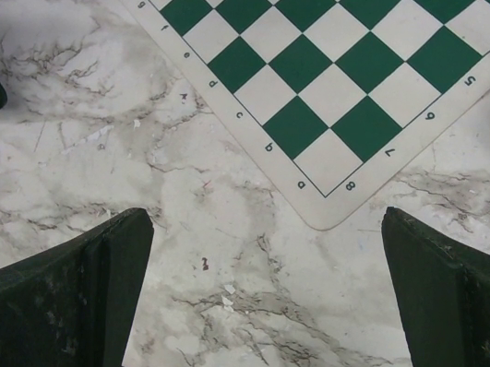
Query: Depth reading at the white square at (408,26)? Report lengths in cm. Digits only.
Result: 29.9
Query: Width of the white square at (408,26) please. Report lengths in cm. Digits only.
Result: 3.8
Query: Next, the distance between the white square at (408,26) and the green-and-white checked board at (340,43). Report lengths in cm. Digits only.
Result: 5.1
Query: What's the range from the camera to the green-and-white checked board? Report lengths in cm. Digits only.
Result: 30.9
